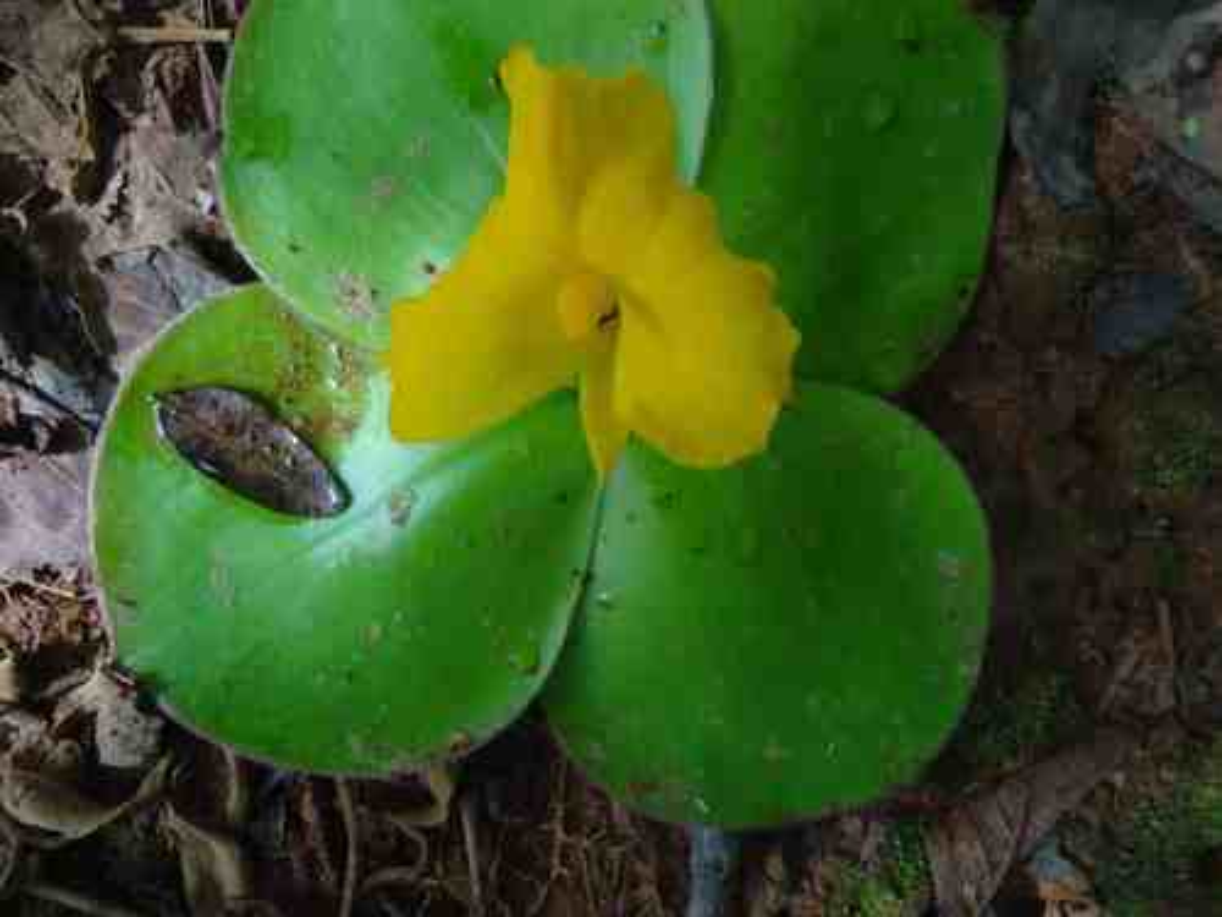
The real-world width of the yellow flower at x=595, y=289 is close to 4.9 centimeters.
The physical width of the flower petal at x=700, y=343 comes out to 1.9 centimeters.
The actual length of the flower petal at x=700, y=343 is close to 3.1 centimeters.
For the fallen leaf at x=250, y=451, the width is 1.1 centimeters.
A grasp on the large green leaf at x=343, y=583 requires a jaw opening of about 6.7 centimeters.
